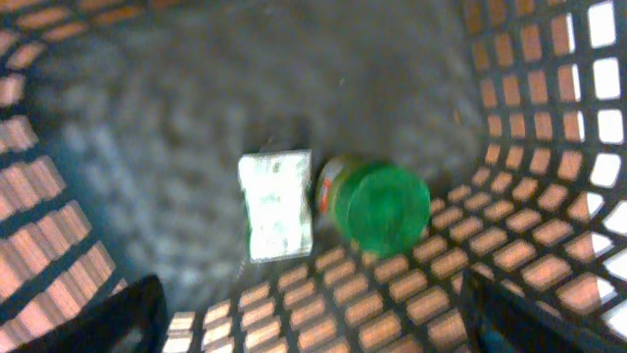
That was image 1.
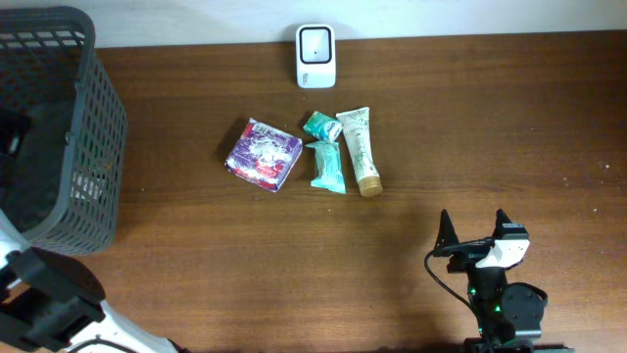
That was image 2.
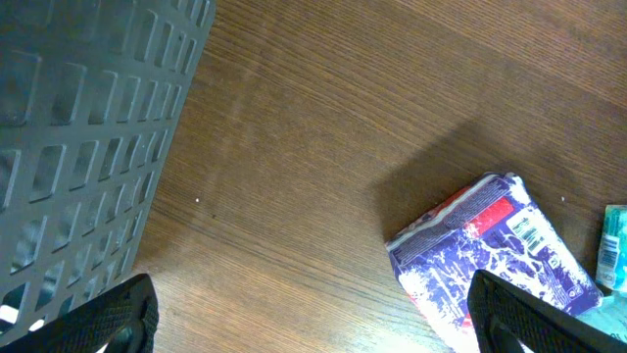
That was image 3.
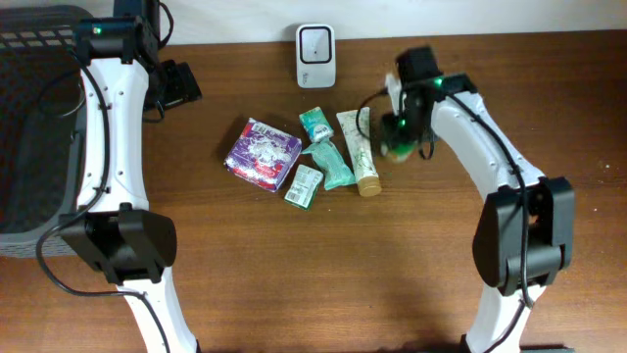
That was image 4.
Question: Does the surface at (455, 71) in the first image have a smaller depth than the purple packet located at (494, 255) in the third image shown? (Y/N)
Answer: N

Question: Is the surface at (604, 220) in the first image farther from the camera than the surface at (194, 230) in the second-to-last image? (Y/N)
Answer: N

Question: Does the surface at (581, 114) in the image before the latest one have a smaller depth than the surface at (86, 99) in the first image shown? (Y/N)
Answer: N

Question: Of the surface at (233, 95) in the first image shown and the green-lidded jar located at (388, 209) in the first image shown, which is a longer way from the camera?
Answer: surface at (233, 95) in the first image shown

